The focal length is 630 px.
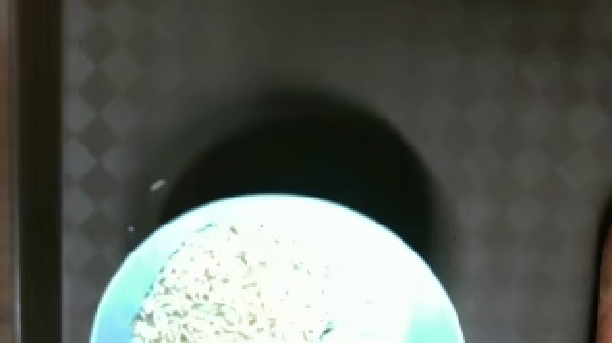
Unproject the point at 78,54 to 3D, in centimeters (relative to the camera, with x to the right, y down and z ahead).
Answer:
(-8.4, -4.3, 22.7)

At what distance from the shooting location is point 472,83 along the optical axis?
0.23m

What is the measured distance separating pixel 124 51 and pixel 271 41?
0.05m

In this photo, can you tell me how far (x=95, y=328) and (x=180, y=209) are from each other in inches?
2.28

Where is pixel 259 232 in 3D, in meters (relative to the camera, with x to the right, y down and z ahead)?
(-0.017, 0.022, 0.226)

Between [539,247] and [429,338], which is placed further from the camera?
[539,247]

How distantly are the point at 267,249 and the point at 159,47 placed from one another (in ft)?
0.27

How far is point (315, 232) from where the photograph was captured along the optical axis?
0.23m

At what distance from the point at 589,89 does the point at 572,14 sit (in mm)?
27

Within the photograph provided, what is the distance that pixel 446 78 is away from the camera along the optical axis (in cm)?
22.7

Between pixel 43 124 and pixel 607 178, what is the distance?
20.8cm

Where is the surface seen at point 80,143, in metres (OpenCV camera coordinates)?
(-0.085, -0.011, 0.232)

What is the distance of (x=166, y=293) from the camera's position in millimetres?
221

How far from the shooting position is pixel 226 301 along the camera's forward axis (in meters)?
0.22

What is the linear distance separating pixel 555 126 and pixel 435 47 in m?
0.05

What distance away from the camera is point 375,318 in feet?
0.76

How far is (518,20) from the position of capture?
8.80 inches

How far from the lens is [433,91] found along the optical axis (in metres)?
0.23

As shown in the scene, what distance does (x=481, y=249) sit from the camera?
236mm
